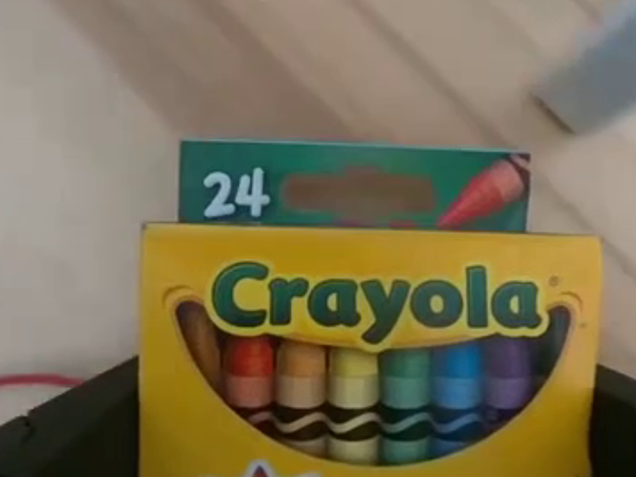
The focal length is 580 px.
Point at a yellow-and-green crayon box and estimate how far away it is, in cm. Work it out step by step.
Position in the image: (295, 317)
Edge pixels: (141, 404), (588, 412)
Apparent span = sqrt((588 - 141)**2 + (412 - 404)**2) = 447 px
Physical span ~ 6.4 cm
Distance from the camera = focal length * physical span / apparent span = 580 * 6.4 / 447 = 8.3 cm
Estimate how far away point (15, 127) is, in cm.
12.3
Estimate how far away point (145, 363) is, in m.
0.082
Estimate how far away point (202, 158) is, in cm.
10.6
